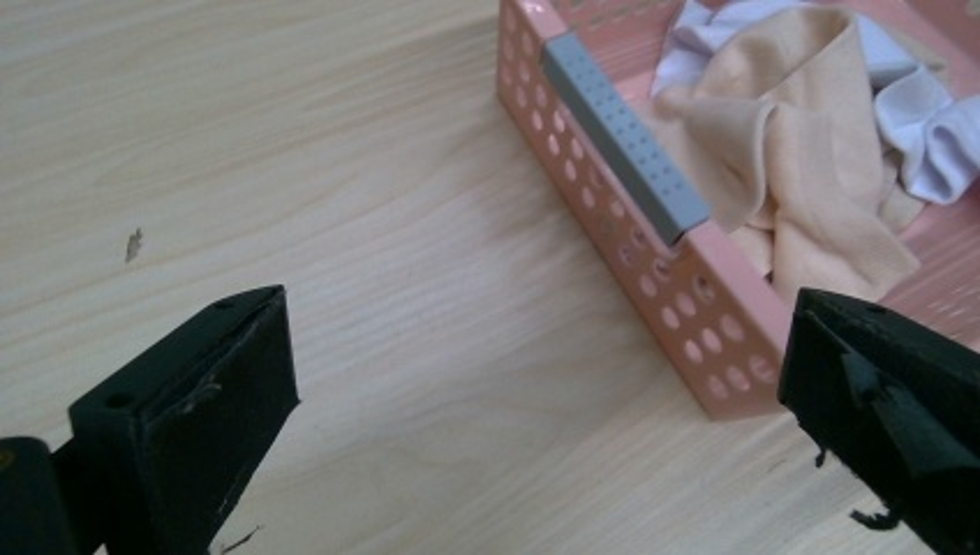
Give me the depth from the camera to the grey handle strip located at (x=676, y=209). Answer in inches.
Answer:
5.6in or so.
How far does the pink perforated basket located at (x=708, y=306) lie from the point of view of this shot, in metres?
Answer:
Depth: 0.167m.
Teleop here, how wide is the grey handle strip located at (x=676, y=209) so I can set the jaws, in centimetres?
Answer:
Just about 1.4cm.
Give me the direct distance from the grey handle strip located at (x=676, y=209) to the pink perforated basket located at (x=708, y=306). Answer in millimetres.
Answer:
Roughly 43mm.
